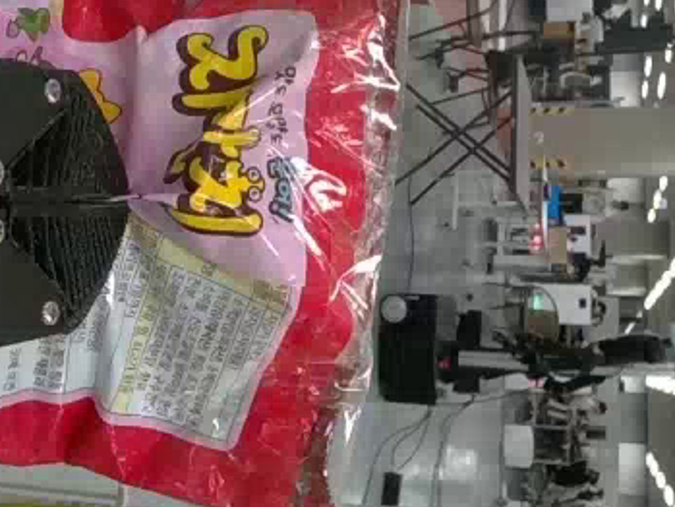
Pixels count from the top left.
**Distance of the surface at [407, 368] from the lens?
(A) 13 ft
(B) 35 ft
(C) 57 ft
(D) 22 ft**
(A) 13 ft

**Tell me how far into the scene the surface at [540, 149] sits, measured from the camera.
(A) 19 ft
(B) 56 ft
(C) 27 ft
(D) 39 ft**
(A) 19 ft

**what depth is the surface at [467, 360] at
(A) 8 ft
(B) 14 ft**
(B) 14 ft

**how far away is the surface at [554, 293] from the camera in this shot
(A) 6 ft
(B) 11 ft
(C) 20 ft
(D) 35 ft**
(C) 20 ft

